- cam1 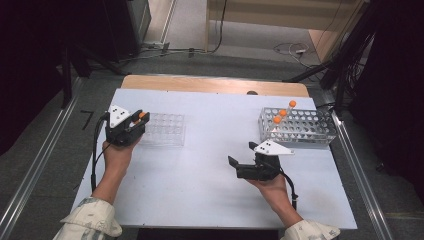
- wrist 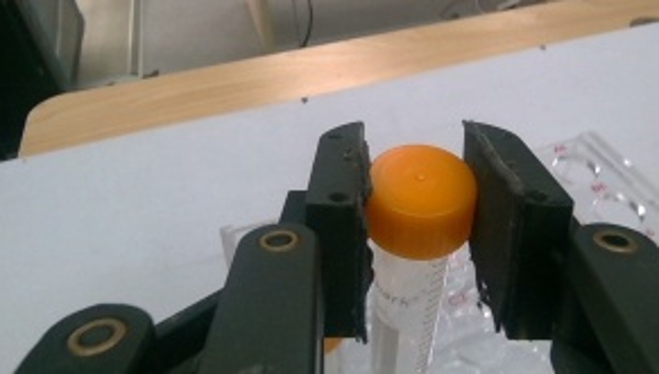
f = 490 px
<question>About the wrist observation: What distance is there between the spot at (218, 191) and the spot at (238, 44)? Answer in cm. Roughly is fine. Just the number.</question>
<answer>160</answer>
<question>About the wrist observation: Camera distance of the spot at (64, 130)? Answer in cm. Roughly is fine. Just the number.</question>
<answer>37</answer>
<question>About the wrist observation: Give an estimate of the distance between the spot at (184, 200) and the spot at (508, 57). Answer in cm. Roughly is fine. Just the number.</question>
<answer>26</answer>
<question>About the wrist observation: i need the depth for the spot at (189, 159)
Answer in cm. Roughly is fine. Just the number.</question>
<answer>31</answer>
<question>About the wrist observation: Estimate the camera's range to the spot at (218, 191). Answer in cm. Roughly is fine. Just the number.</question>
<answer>29</answer>
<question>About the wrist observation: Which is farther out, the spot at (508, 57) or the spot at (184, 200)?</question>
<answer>spot at (508, 57)</answer>
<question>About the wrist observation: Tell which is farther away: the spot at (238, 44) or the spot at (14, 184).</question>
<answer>spot at (238, 44)</answer>
